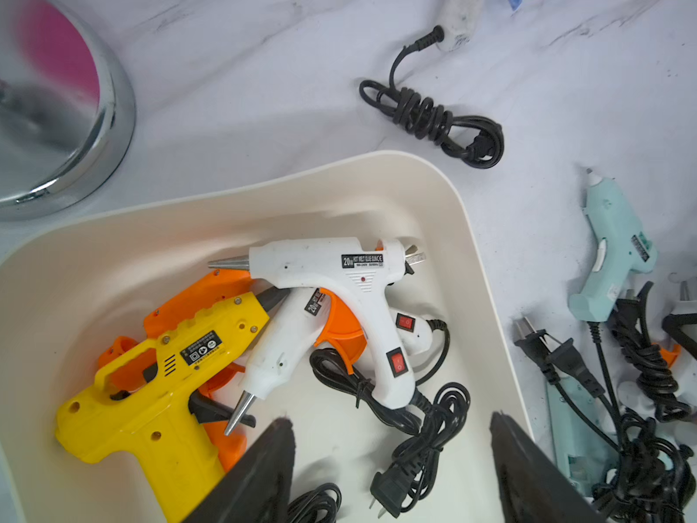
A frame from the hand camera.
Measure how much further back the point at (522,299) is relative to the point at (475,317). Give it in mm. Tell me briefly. It's 61 mm deeper.
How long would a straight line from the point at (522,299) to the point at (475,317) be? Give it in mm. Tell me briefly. About 96 mm.
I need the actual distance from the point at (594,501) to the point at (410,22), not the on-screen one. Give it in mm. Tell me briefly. Around 420 mm.
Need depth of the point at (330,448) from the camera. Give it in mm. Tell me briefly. Its depth is about 231 mm.
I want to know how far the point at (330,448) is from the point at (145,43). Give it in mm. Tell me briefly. 315 mm or so.
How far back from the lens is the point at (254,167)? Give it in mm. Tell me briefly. 238 mm or so.
